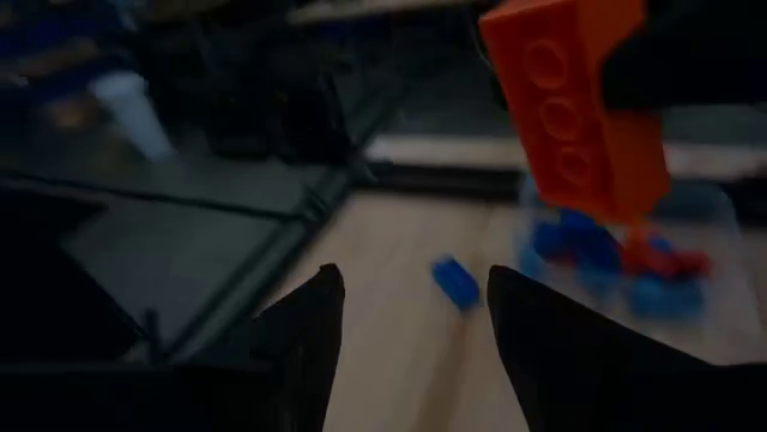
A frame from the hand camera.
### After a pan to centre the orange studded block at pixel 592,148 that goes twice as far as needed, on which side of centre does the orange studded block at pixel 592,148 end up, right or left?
left

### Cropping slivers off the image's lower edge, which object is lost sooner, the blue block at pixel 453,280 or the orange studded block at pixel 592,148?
the blue block

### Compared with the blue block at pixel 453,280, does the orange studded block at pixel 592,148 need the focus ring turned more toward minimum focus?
yes

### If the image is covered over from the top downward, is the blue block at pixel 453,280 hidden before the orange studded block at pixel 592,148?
no

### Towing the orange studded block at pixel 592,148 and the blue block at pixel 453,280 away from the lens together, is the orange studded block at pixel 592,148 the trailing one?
yes

